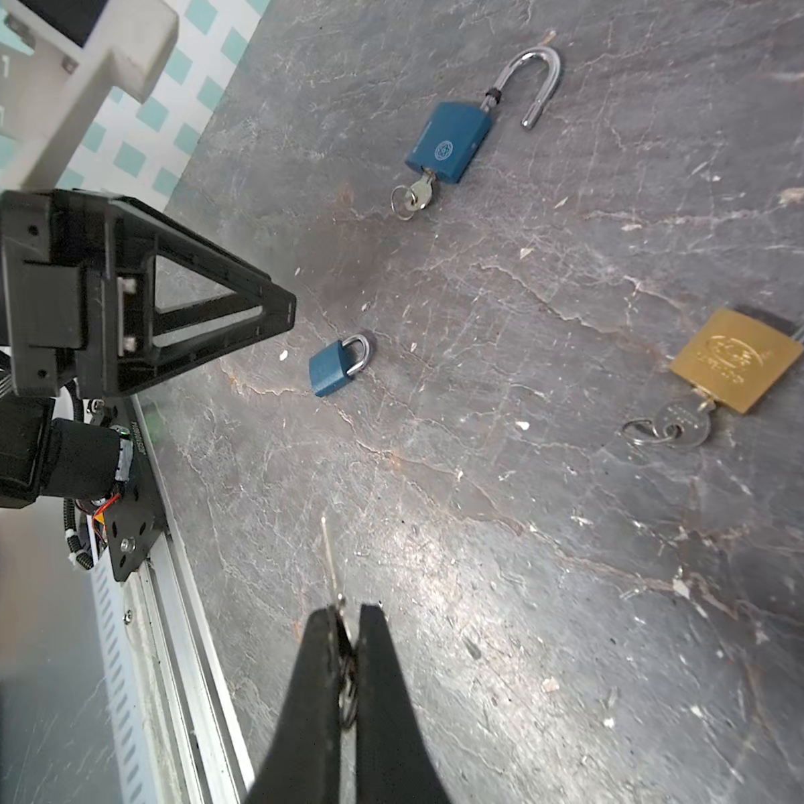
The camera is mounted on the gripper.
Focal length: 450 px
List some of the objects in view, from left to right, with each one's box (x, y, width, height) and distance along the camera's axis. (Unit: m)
blue padlock: [310, 334, 62, 63], 0.260 m
blue padlock: [391, 46, 170, 174], 0.239 m
silver key: [391, 171, 45, 49], 0.261 m
silver key: [652, 398, 63, 50], 0.148 m

